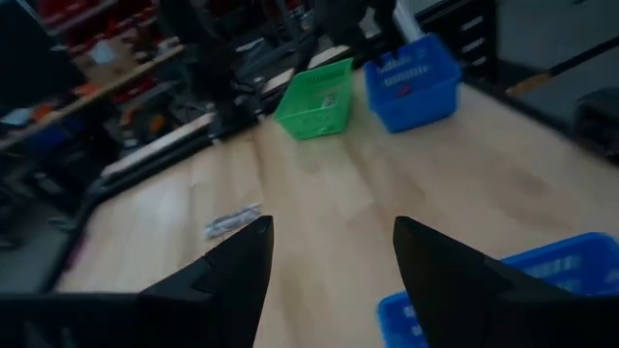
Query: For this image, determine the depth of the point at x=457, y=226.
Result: 30.0 centimeters
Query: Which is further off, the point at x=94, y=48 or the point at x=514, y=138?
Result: the point at x=94, y=48
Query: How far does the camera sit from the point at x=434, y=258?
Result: 7.9 centimeters
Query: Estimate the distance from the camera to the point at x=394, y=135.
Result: 43.7 centimeters
